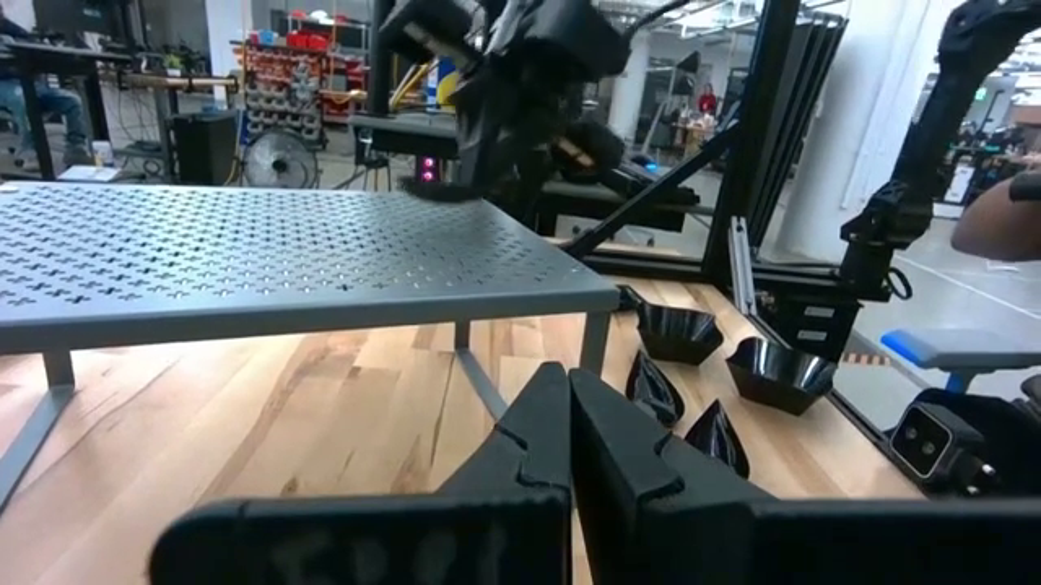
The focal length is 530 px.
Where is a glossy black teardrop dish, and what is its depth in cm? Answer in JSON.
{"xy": [653, 392], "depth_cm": 45.2}
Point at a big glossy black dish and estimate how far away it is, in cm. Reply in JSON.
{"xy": [783, 376], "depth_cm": 49.2}
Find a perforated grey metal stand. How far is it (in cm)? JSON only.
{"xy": [142, 265], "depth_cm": 23.4}
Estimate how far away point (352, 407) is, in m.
0.414
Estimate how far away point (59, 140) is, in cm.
283.0
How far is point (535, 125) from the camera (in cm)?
36.5
